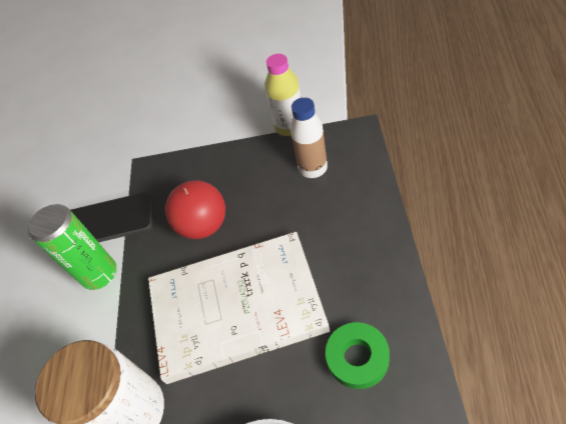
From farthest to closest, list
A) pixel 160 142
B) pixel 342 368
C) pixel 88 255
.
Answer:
pixel 160 142 > pixel 88 255 > pixel 342 368

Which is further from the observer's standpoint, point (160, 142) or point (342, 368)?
point (160, 142)

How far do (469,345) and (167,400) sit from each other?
114.4cm

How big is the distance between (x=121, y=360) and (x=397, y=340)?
0.304 metres

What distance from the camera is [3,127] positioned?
0.915 m

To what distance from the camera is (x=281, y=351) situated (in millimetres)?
598

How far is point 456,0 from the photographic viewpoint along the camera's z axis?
7.939ft

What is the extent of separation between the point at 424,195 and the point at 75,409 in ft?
5.043

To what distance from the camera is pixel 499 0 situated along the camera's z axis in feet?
7.779

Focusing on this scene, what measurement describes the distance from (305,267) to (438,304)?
106.4 centimetres

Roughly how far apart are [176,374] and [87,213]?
30.5 cm

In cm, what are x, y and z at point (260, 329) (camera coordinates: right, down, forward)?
(-2.6, 14.0, 59.8)

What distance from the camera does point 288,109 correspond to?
75.0 centimetres

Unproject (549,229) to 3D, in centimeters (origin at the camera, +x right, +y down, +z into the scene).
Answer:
(88.6, 5.8, 165.7)

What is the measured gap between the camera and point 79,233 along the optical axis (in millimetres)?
611

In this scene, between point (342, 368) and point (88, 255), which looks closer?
point (342, 368)

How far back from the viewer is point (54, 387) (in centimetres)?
48.0

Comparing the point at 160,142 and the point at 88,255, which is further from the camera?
the point at 160,142

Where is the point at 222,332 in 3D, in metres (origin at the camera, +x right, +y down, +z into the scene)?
(-0.072, 0.144, 0.603)

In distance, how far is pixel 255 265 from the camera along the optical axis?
25.55 inches

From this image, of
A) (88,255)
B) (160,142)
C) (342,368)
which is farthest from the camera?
(160,142)

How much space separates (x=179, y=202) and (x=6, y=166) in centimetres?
38.8

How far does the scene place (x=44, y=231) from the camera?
1.920 ft
